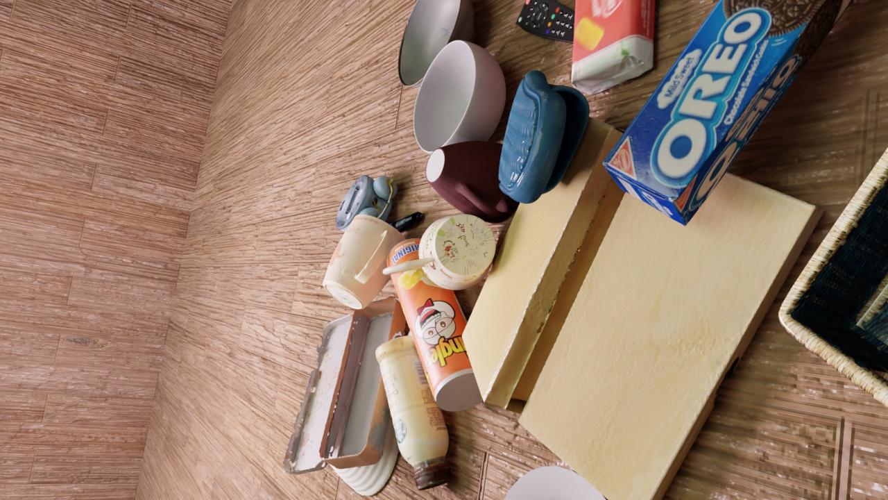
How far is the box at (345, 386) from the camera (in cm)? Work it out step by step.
Edge pixels: (386, 298), (336, 468)
Real span parallel to the image plane: about 22.1 cm
Apparent span = sqrt((386 - 336)^2 + (468 - 298)^2) = 177 px
Focal length: about 640 px
Depth = focal length * real span / apparent span = 640 * 22.1 / 177 = 79.9 cm
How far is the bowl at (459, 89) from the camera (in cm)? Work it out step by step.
Edge pixels: (458, 40), (458, 143)
Real span parallel to the image plane: about 12.0 cm
Apparent span = 143 - 40 = 103 px
Depth = focal length * real span / apparent span = 640 * 12.0 / 103 = 74.6 cm
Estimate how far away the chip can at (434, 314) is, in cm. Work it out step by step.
Edge pixels: (406, 239), (467, 409)
Real span parallel to the image plane: about 20.3 cm
Apparent span = sqrt((467 - 406)^2 + (409 - 239)^2) = 181 px
Depth = focal length * real span / apparent span = 640 * 20.3 / 181 = 71.8 cm
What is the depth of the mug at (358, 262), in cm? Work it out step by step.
Edge pixels: (383, 220), (342, 304)
Real span parallel to the image plane: about 12.0 cm
Apparent span = sqrt((383 - 342)^2 + (304 - 220)^2) = 93 px
Depth = focal length * real span / apparent span = 640 * 12.0 / 93 = 82.6 cm
